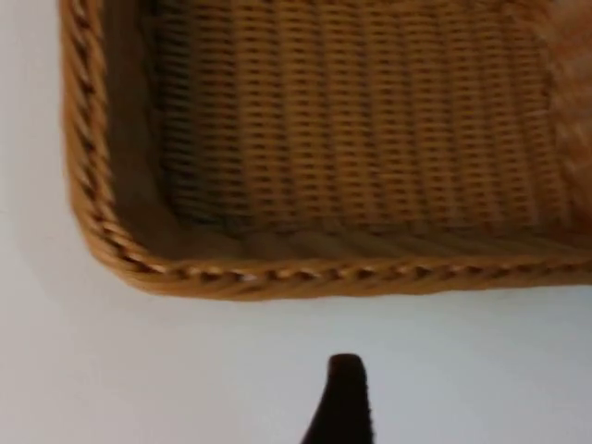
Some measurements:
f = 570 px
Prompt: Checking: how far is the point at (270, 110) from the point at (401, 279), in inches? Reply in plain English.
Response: It's about 4.6 inches.

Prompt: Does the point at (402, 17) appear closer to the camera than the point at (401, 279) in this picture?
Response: no

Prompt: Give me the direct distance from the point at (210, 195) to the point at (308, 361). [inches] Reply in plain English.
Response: 3.7 inches

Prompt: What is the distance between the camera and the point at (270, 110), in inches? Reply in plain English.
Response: 11.6 inches from the camera.

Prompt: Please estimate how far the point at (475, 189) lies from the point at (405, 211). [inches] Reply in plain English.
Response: I get 1.7 inches.

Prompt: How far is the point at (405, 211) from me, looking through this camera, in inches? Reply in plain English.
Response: It's about 11.9 inches away.

